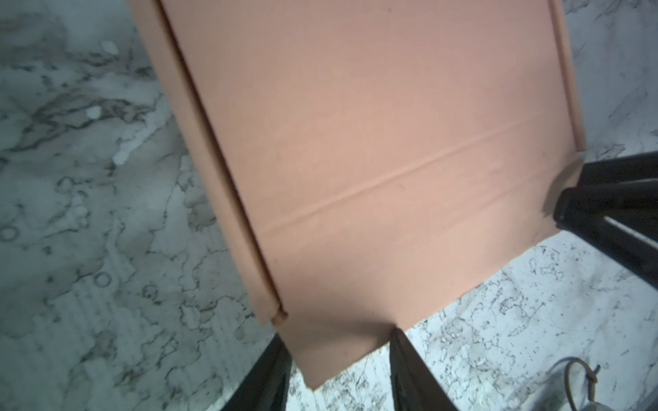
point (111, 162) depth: 3.4 inches
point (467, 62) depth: 3.1 inches
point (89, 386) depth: 3.4 inches
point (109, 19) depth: 3.3 inches
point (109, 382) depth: 3.4 inches
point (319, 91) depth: 2.5 inches
